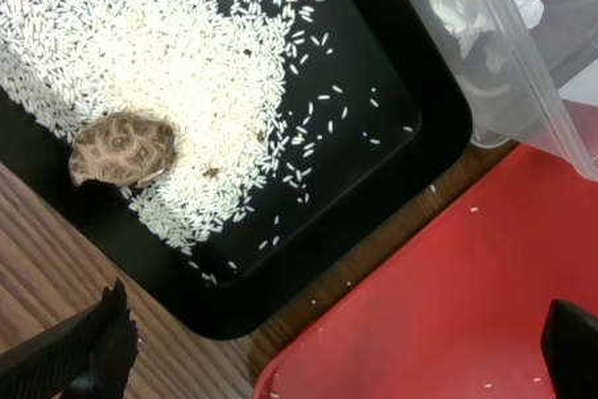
The remaining forward travel before the fingers are even with the red tray located at column 427, row 340 is 15.5 cm.
To line up with the black tray located at column 368, row 176, the gripper must shift right.
The lateral correction needed for the red tray located at column 427, row 340 is to the right.
Aligning the fingers with the red tray located at column 427, row 340, as seen in the wrist camera, takes a vertical move of 17.6 cm down.
The forward distance from the fingertips along the approach axis to the black tray located at column 368, row 176 is 16.6 cm.
